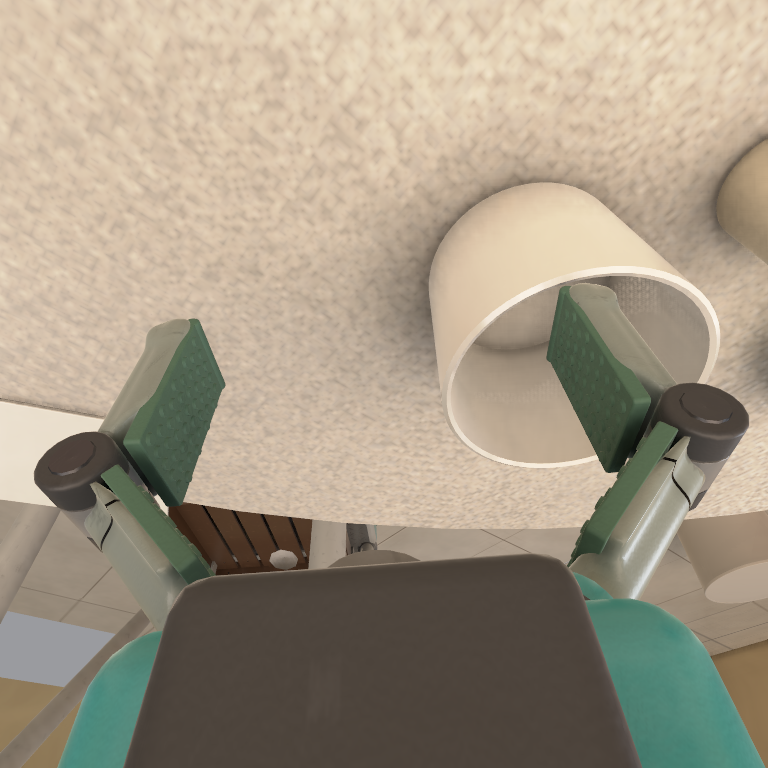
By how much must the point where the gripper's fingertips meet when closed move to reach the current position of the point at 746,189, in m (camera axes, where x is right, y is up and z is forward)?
(0.136, 0.059, 0.042)

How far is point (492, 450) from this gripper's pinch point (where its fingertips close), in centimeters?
7.7

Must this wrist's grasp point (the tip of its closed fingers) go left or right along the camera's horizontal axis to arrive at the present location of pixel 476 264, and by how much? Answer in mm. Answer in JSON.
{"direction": "right", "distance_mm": 32}

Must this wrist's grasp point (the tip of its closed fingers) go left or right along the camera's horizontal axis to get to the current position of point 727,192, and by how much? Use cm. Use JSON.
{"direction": "right", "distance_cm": 13.5}

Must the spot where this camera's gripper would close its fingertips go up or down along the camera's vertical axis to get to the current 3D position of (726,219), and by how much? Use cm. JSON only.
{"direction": "up", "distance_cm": 5.2}

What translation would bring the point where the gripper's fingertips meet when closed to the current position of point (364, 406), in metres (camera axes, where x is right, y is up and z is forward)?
(-0.010, -0.026, 0.134)

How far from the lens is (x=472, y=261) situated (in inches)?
6.49

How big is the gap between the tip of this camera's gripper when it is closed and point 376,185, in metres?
0.082

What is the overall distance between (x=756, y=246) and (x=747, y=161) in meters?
0.033

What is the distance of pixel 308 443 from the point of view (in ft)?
0.952

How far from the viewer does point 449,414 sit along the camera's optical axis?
167 millimetres

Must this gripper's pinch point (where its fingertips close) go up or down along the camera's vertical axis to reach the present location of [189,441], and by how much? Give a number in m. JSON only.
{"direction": "down", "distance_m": 0.028}

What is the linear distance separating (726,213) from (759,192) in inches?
0.68

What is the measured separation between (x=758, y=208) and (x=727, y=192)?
0.019 meters

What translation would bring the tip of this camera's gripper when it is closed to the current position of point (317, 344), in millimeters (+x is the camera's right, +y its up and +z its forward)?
(-33, 6, 103)

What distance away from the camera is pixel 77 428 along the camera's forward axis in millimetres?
270

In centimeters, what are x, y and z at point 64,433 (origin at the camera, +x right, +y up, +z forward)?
(-18.3, -2.8, 27.2)

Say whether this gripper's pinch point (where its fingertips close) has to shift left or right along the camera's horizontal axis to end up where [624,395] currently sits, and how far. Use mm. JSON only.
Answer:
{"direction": "right", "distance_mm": 50}

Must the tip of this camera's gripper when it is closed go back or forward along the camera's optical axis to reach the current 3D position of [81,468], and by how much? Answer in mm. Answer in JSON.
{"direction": "back", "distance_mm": 45}

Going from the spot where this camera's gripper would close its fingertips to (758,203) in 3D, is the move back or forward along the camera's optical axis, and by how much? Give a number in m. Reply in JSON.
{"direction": "forward", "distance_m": 0.036}
